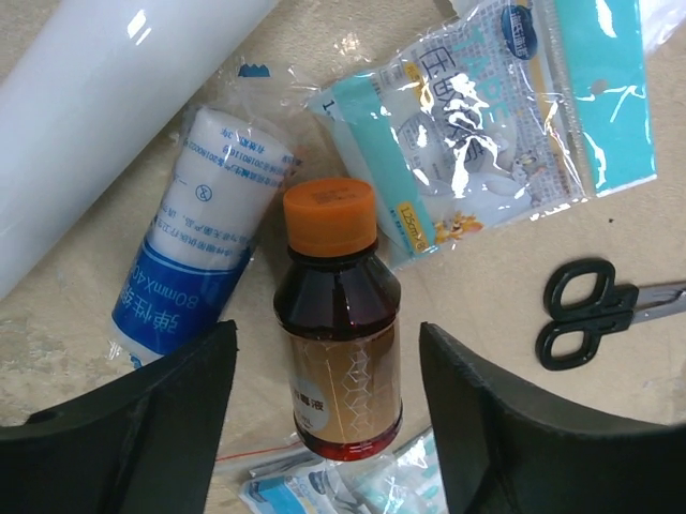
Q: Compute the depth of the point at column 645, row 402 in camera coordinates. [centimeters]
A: Its depth is about 24.5 centimeters.
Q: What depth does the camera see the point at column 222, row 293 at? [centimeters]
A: It's roughly 13.4 centimeters from the lens.
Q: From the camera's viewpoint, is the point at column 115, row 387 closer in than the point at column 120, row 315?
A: yes
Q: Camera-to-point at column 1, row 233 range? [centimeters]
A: Looks like 11.1 centimeters.
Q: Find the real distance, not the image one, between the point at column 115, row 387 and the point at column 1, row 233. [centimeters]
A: 6.0 centimeters or so.
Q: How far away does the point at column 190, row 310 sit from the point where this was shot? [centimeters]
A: The depth is 12.9 centimeters.
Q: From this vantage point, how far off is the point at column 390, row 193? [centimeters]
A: Estimated at 14.0 centimeters.
